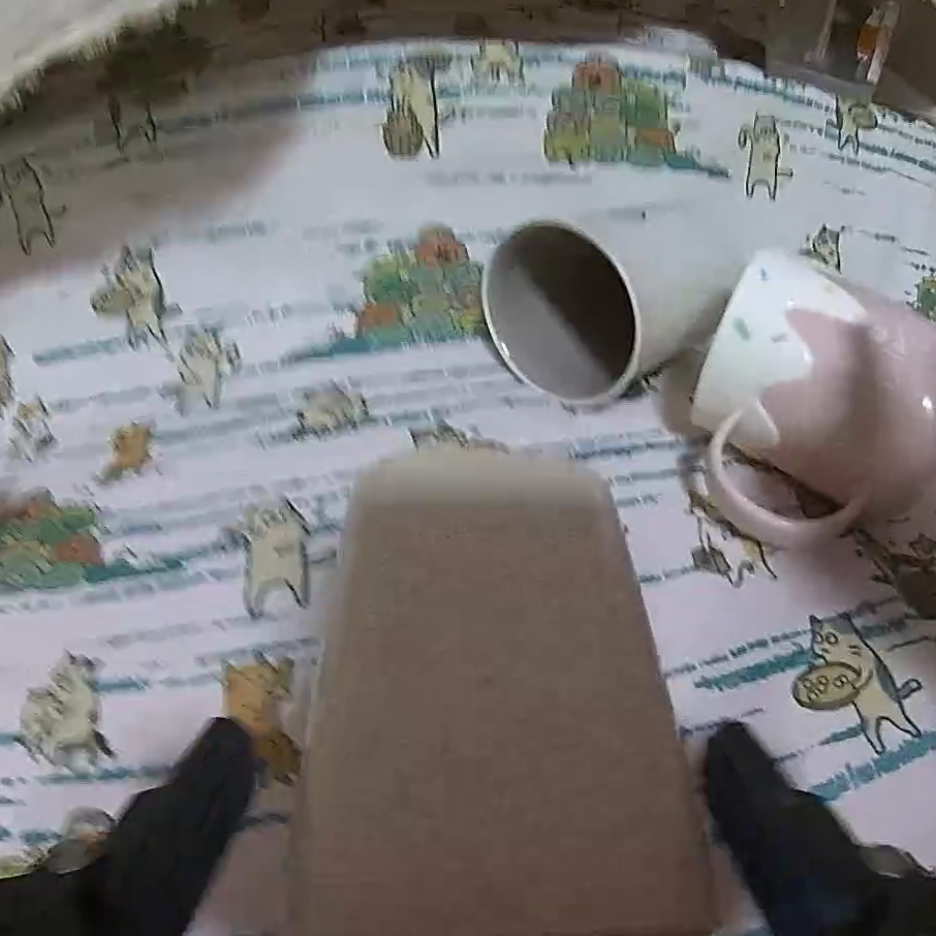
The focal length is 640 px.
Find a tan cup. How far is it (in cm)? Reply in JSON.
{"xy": [493, 722], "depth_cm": 9.0}
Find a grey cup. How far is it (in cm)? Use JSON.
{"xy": [570, 309], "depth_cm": 29.3}
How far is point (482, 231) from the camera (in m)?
0.292
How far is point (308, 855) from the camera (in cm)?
7.6
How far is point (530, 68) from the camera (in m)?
0.237
